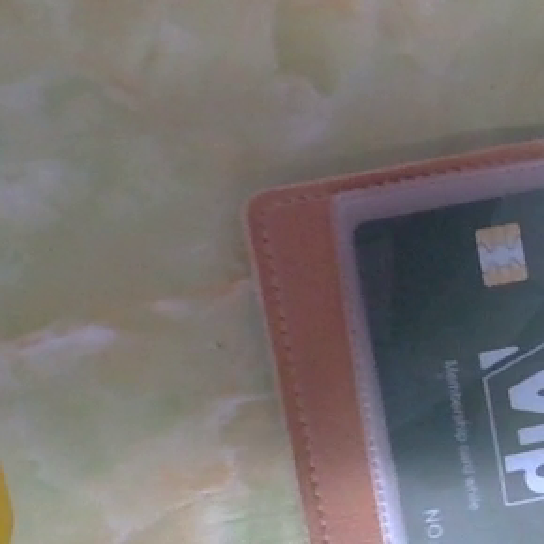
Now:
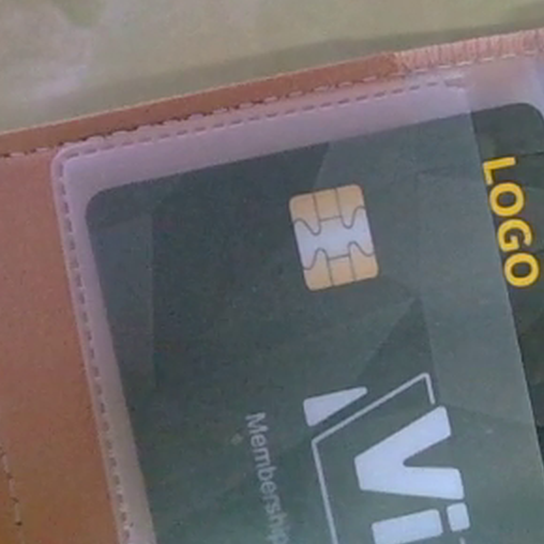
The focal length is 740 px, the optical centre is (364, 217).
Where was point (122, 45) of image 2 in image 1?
[350, 110]
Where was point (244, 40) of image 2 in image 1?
[430, 113]
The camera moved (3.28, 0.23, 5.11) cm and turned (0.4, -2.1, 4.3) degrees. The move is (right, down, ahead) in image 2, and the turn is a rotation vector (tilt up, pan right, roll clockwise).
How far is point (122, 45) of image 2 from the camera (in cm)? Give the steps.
Same point in image 1: (350, 110)
Lens distortion: small
Corrected for the turn = (350, 110) rotated by (-0.4, 2.1, -4.3) degrees = (369, 116)
Parallax in x = 369 - 122 = 247 px
Pixels from centre = 369 - 364 = 5 px
Depth = (focal length × move right - pixels from centre × move ahead) / parallax = (740 × 3.28 - 5 × 5.11) / 247 = (2427.2 - 25.55) / 247 = 2401.65 / 247 = 9.7 cm
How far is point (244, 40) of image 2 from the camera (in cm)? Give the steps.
Same point in image 1: (430, 113)
Lens distortion: small
Corrected for the turn = (430, 113) rotated by (-0.4, 2.1, -4.3) degrees = (450, 112)
Parallax in x = 450 - 244 = 206 px
Pixels from centre = 450 - 364 = 86 px
Depth = (focal length × move right - pixels from centre × move ahead) / parallax = (740 × 3.28 - 86 × 5.11) / 206 = (2427.2 - 439.46) / 206 = 1987.74 / 206 = 9.6 cm
